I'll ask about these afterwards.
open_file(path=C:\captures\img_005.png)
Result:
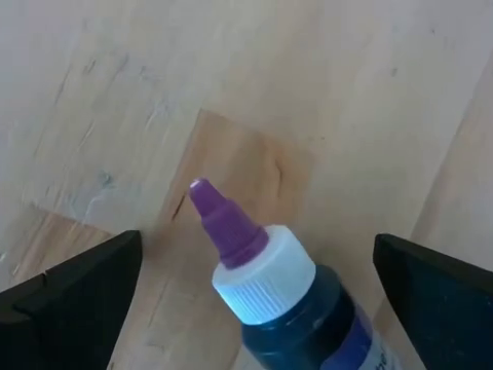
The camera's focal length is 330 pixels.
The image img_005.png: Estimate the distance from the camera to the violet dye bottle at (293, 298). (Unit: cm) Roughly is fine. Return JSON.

{"result_cm": 8}

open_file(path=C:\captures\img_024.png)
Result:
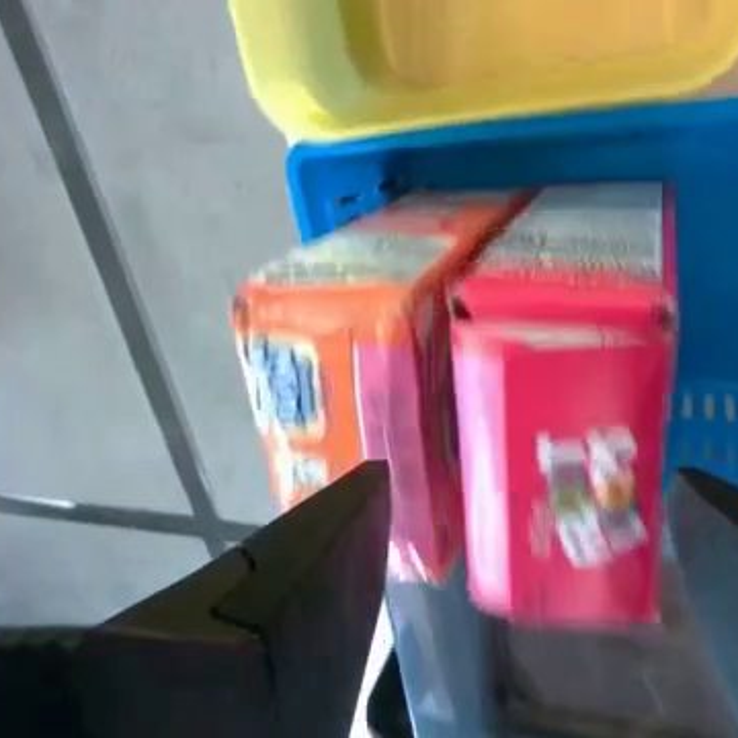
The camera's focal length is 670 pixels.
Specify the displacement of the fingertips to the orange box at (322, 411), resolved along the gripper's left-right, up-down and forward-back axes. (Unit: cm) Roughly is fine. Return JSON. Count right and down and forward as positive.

{"right_cm": -4, "down_cm": 0, "forward_cm": 3}

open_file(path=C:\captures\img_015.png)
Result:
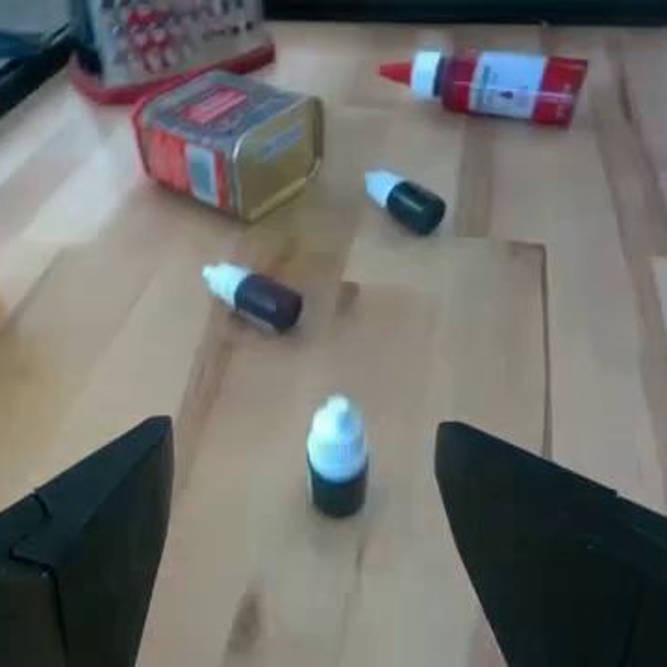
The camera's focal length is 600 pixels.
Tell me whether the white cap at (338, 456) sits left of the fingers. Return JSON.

{"result": false}

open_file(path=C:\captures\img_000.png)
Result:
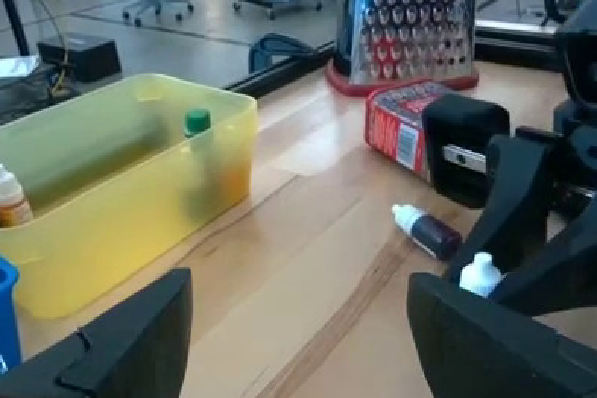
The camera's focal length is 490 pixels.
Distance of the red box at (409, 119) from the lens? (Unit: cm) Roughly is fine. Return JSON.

{"result_cm": 34}

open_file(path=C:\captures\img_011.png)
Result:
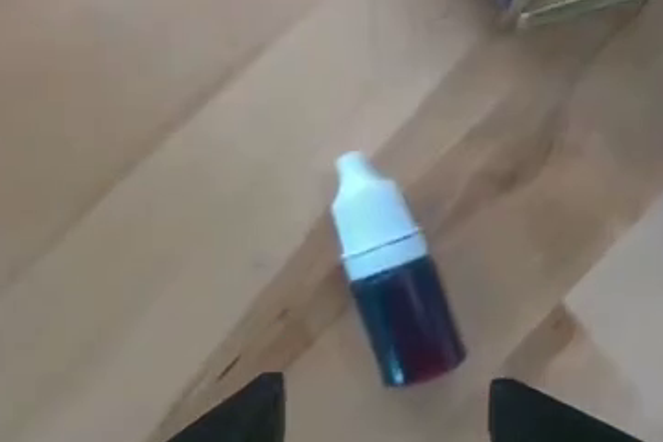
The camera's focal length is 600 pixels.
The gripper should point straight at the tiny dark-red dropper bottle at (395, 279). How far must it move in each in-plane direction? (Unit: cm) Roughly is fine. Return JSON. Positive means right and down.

{"right_cm": 0, "down_cm": -2}

